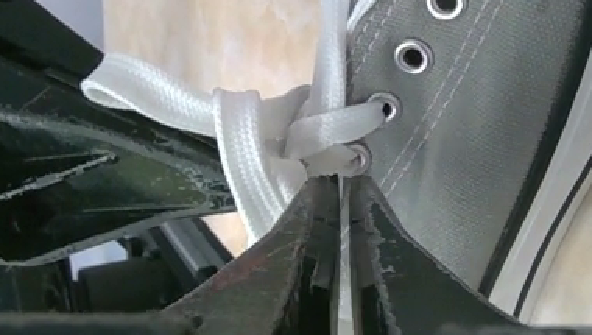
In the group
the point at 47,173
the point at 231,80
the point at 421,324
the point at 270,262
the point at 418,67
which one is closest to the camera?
the point at 421,324

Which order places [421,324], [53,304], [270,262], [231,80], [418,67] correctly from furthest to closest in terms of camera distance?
[53,304] > [231,80] > [418,67] > [270,262] > [421,324]

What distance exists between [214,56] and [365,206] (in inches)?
12.13

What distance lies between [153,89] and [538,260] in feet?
0.357

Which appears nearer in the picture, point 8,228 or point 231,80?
point 8,228

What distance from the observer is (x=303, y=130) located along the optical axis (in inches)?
6.46

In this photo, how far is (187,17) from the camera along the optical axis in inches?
17.65

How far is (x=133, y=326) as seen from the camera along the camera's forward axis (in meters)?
0.036

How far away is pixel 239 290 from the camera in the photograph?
3.43 inches

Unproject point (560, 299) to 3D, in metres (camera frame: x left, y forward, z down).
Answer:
(-0.074, 0.186, 0.037)

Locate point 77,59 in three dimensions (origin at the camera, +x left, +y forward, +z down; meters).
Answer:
(0.052, 0.166, -0.026)

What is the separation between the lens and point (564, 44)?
0.135 m

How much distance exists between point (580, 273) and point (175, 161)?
110mm

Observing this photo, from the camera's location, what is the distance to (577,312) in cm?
18.1

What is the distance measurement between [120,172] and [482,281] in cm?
9.6

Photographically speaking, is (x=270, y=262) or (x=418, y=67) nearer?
(x=270, y=262)

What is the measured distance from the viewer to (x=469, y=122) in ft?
0.499

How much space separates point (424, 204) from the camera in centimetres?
16.8

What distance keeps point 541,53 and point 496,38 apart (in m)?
0.010

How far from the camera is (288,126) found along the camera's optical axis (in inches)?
6.50

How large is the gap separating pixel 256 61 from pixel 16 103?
0.678 feet

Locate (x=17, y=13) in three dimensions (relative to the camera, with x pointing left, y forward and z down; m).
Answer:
(0.067, 0.167, -0.038)
